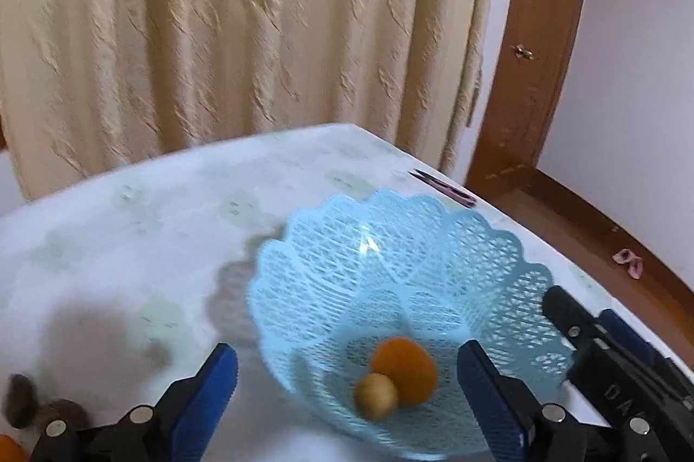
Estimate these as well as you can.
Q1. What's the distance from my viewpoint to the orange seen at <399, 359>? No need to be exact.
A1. 19 centimeters.

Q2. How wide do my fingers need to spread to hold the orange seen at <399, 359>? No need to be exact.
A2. 3 centimeters.

